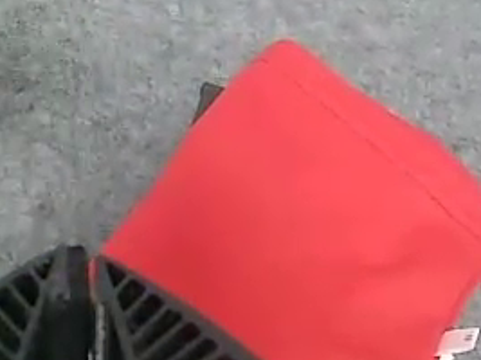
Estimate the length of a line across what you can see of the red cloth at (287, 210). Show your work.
True size ≈ 13.4 cm
Opposite edges: (190, 131), (440, 335)
Size in pixels = √((440 - 190)² + (335 - 131)²) = 323 px
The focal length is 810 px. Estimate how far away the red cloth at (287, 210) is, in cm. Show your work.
Distance = focal length × true size / size in pixels = 810 × 13.4 / 323 = 33.6 cm
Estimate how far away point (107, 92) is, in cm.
41.1
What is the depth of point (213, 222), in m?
0.339
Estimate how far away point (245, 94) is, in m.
0.370
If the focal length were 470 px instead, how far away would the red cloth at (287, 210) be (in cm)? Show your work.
Distance = focal length × true size / size in pixels = 470 × 13.4 / 323 = 19.5 cm
